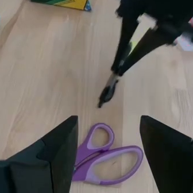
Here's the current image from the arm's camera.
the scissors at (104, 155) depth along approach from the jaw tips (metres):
0.092
